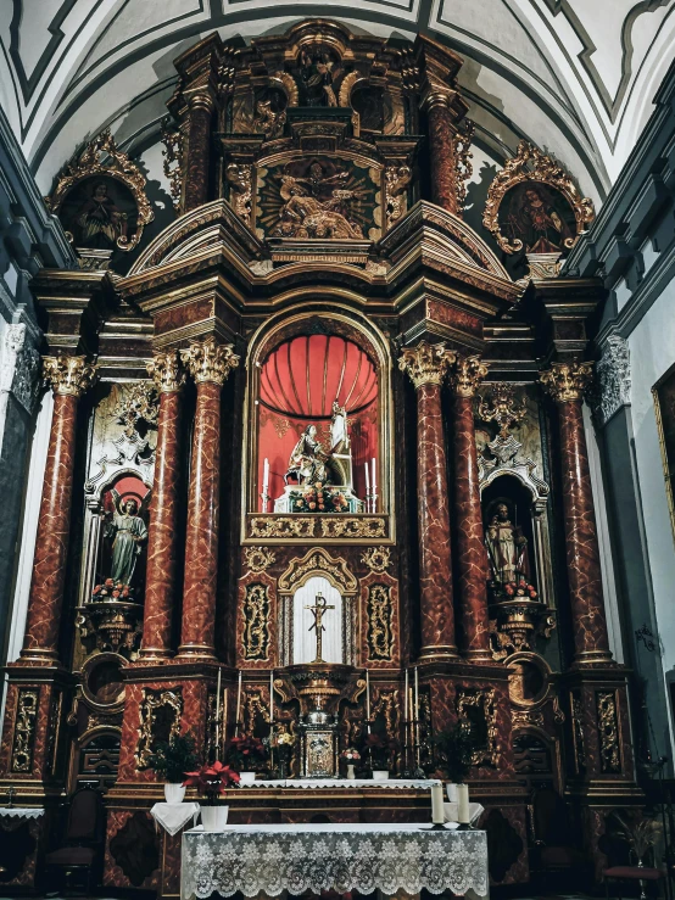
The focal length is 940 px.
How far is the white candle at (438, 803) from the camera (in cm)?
676.2
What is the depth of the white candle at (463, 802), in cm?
682.0
